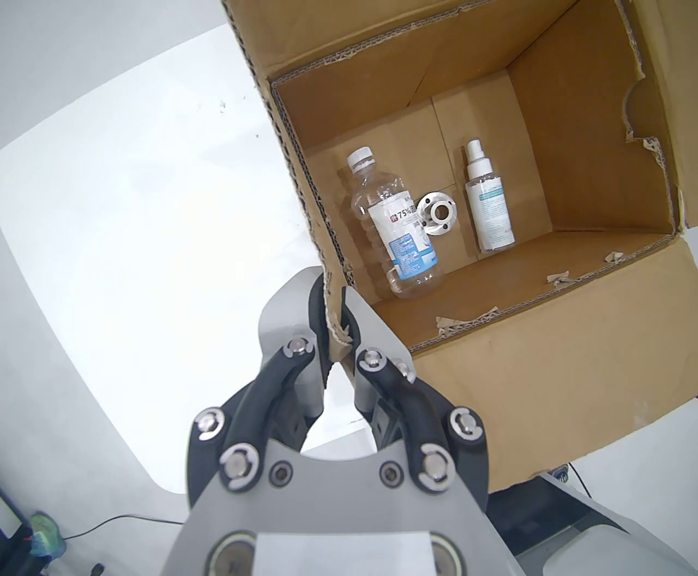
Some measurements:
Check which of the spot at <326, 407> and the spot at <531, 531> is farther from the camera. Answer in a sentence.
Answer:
The more distant is the spot at <531, 531>.
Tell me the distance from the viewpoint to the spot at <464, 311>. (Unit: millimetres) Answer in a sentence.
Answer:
The depth is 239 mm.
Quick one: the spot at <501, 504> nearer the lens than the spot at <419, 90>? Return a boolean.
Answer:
false
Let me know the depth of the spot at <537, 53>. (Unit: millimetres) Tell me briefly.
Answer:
Somewhere near 269 mm.
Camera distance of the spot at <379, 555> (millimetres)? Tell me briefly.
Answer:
Approximately 45 mm.
